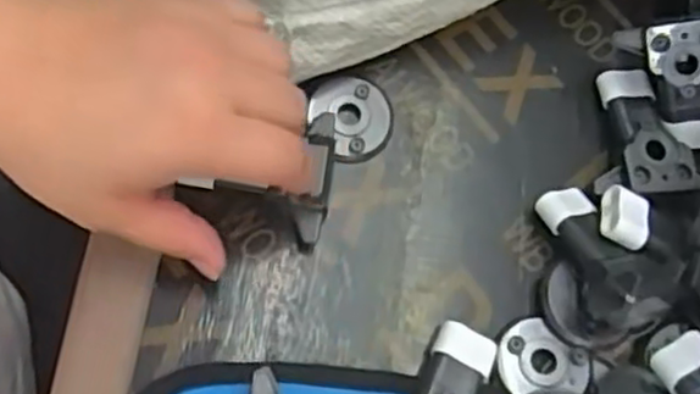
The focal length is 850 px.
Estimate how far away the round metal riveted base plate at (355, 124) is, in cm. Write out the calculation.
Endpoints: (347, 73), (347, 164)
Real size ~ 4.2 cm
Apparent size = 164 - 73 = 91 px
Depth = focal length * real size / apparent size = 850 * 4.2 / 91 = 39.2 cm
